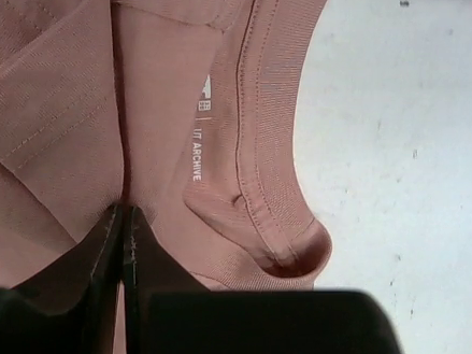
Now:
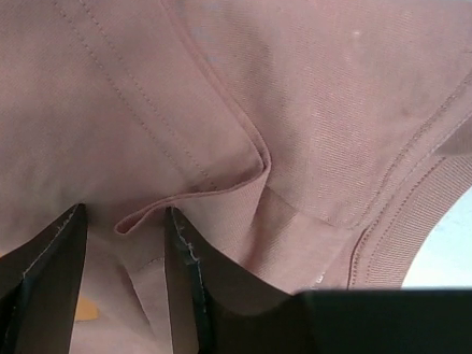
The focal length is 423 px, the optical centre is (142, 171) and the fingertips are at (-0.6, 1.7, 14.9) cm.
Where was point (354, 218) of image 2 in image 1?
[212, 10]
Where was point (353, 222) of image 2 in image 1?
[212, 15]
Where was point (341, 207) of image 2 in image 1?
[195, 0]
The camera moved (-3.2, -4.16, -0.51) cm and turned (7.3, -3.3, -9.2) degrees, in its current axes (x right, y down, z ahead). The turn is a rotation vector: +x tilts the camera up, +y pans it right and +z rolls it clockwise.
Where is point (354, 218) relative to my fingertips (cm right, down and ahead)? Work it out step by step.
Same point in image 1: (212, 10)
Lens distortion: small
With the camera's turn undone = (212, 10) rotated by (-7.3, 3.3, 9.2) degrees = (254, 82)
Parallax in y = 82 - 218 = -136 px
Pixels from centre = 82 - 171 = -89 px
Depth = (focal length * move down - pixels from centre * move ahead) / parallax = (423 * (-4.16) - (-89) * (-0.51)) / (-136) = (-1759.68 - 45.39) / (-136) = -1805.07 / (-136) = 13.3 cm
Right of the camera = (x - centre x) * depth / focal length = (354 - 142) * 13.3 / 423 = 6.7 cm
Down from the camera = (y - centre y) * depth / focal length = (218 - 171) * 13.3 / 423 = 1.5 cm
Offset = (right, down, depth) - fingertips = (6.7, 1.5, 13.3) - (-0.6, 1.7, 14.9) = (7.3, -0.2, -1.6) cm
Would the fingertips close on that exact spot? no
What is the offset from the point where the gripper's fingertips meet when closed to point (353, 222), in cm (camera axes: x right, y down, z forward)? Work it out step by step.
Same point in image 1: (212, 15)
Lens distortion: small
With the camera's turn undone = (212, 15) rotated by (-7.3, 3.3, 9.2) degrees = (254, 87)
Parallax in y = 87 - 222 = -135 px
Pixels from centre = 87 - 171 = -84 px
Depth = (focal length * move down - pixels from centre * move ahead) / parallax = (423 * (-4.16) - (-84) * (-0.51)) / (-135) = (-1759.68 - 42.84) / (-135) = -1802.52 / (-135) = 13.4 cm
Right of the camera = (x - centre x) * depth / focal length = (353 - 142) * 13.4 / 423 = 6.7 cm
Down from the camera = (y - centre y) * depth / focal length = (222 - 171) * 13.4 / 423 = 1.6 cm
Offset = (right, down, depth) - fingertips = (6.7, 1.6, 13.4) - (-0.6, 1.7, 14.9) = (7.3, -0.1, -1.5) cm
Would the fingertips close on that exact spot? no
